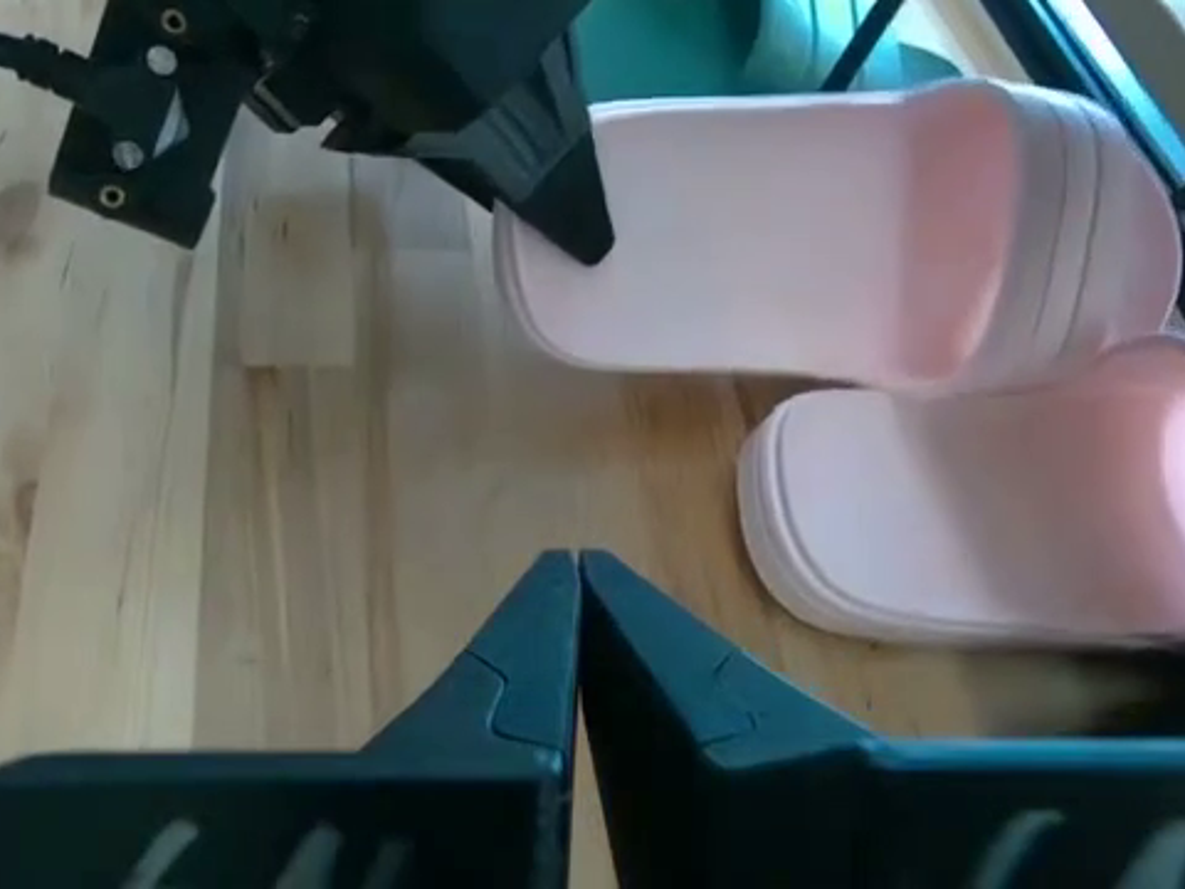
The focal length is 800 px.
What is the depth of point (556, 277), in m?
0.240
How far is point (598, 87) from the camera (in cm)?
30.8
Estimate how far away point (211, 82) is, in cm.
18.1
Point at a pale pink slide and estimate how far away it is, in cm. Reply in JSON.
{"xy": [875, 235], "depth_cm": 25.9}
